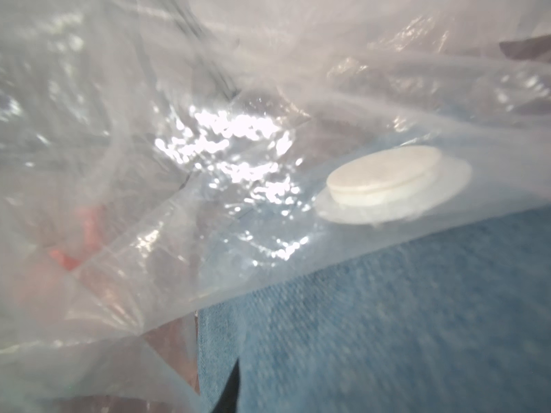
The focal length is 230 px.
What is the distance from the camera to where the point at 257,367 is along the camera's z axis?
0.229ft

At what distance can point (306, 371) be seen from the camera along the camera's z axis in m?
0.068

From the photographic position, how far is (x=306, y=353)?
7.2 centimetres

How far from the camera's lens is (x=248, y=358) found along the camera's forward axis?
0.074 metres

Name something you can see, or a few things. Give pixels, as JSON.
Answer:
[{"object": "white valve disc", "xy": [384, 178]}]

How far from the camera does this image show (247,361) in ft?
0.242
